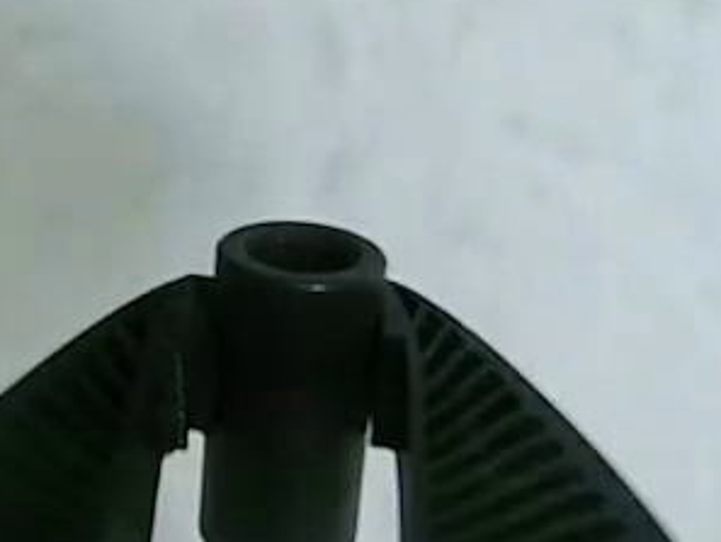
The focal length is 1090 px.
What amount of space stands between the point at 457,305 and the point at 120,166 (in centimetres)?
7.4

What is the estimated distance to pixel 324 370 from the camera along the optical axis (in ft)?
0.418

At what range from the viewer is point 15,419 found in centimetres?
10.7

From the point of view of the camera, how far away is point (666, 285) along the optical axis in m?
0.206

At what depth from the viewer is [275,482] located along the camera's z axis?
0.133 m

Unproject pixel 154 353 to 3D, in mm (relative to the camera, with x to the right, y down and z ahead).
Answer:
(-22, 9, 118)

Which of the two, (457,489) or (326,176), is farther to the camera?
(326,176)

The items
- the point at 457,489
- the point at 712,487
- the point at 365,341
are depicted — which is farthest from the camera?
the point at 712,487

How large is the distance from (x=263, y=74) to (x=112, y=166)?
0.036 m

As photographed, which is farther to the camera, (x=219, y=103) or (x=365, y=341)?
(x=219, y=103)

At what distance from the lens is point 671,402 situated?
205 millimetres

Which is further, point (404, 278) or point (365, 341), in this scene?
point (404, 278)

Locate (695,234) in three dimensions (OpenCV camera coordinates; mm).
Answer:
(62, -7, 205)

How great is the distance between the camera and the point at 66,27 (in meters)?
0.224

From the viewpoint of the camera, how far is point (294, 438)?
13.0 cm

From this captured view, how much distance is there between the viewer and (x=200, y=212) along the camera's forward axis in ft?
0.718

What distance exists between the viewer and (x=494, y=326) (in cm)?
21.1

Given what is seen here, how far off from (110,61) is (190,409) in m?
0.117

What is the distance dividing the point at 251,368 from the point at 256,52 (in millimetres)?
106

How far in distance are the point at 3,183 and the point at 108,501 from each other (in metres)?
0.144

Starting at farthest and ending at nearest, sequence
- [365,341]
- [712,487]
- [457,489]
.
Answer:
[712,487] → [365,341] → [457,489]

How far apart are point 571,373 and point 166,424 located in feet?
0.358

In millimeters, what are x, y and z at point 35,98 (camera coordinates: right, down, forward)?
(-68, -36, 225)
